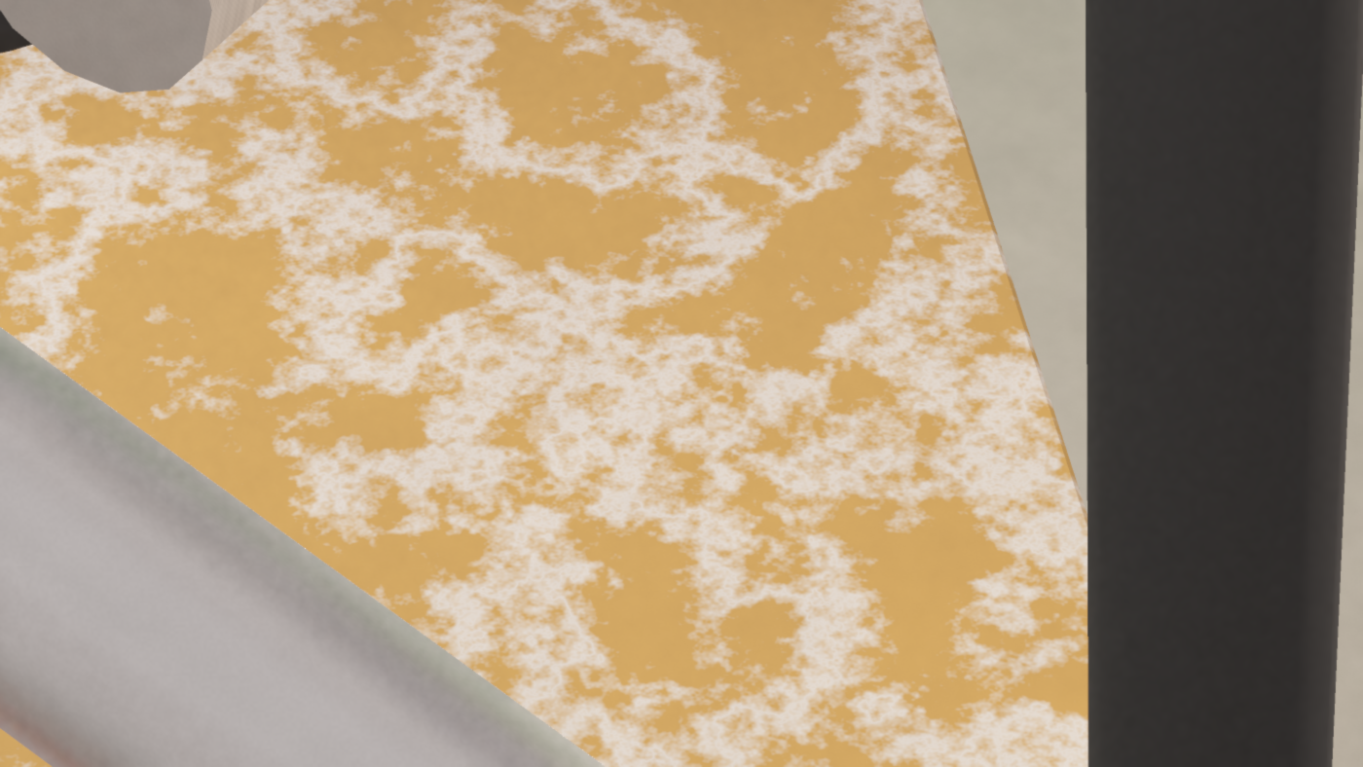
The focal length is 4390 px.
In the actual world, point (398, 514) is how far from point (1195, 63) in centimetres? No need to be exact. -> 75
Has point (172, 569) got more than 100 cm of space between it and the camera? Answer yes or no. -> No.
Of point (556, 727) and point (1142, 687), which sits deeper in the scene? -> point (556, 727)
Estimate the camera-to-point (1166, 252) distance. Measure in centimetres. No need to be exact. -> 81
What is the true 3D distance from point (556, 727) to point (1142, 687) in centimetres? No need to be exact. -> 57
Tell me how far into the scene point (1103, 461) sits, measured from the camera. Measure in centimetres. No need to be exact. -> 85
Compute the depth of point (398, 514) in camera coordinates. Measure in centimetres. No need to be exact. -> 150
